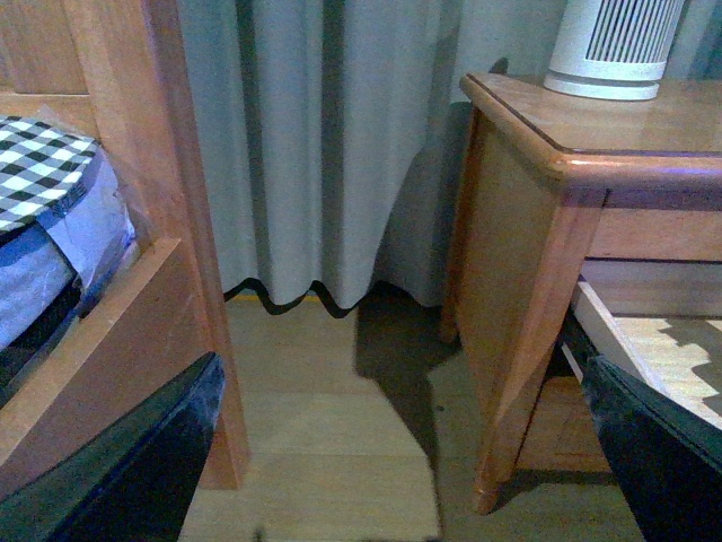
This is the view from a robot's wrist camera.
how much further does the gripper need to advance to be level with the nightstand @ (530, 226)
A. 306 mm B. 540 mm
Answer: A.
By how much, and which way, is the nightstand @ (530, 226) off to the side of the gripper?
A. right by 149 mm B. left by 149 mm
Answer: A.
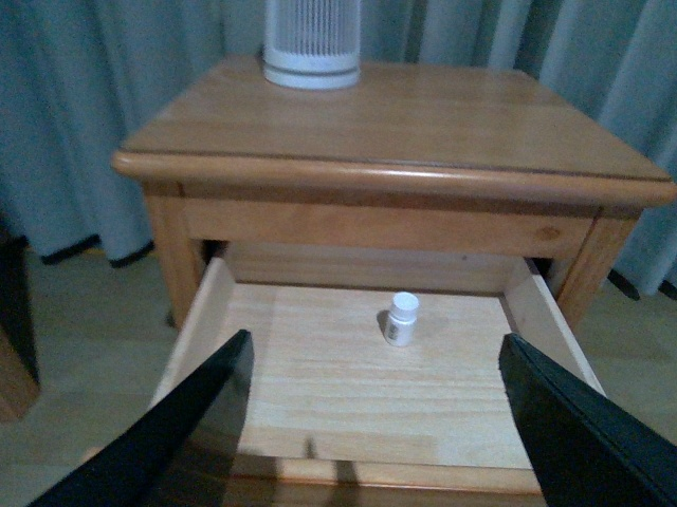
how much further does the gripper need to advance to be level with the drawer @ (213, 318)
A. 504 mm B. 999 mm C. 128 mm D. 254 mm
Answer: D.
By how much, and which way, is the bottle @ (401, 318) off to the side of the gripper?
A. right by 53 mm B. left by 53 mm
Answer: A.
